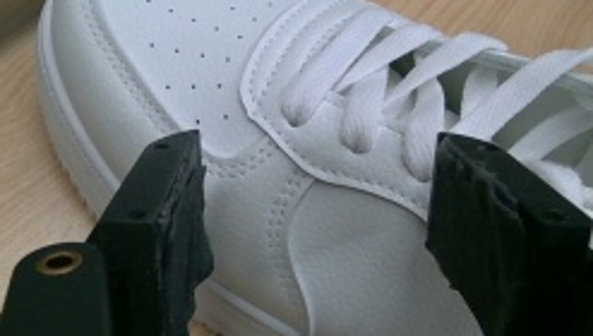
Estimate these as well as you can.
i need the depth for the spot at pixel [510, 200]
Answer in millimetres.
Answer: The spot at pixel [510, 200] sits about 80 millimetres away.
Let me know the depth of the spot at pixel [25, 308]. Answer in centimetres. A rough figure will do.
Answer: Around 6 centimetres.
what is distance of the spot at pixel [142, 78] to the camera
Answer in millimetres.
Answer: It's about 134 millimetres away.
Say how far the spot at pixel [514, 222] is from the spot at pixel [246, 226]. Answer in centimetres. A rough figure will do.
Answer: Looks like 6 centimetres.
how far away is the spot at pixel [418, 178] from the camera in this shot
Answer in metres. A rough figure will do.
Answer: Looks like 0.11 metres.
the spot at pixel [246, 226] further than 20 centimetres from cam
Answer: No.
